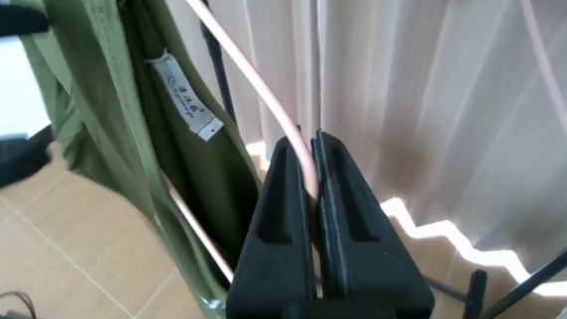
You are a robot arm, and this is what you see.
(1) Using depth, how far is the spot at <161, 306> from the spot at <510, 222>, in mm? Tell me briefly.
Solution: The spot at <161, 306> and the spot at <510, 222> are 1169 millimetres apart.
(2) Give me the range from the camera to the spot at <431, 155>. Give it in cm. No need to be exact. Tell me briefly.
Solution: Measured from the camera, the spot at <431, 155> is 95 centimetres away.
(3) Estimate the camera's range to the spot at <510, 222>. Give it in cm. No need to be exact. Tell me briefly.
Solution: The estimated depth of the spot at <510, 222> from the camera is 100 centimetres.
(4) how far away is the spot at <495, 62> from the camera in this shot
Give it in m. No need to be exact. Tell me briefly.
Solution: From where the picture was taken, the spot at <495, 62> is about 0.67 metres away.
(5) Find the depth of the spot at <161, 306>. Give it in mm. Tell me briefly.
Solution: Relative to the camera, the spot at <161, 306> sits at a depth of 1095 millimetres.
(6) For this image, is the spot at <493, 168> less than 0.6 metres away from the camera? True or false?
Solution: False
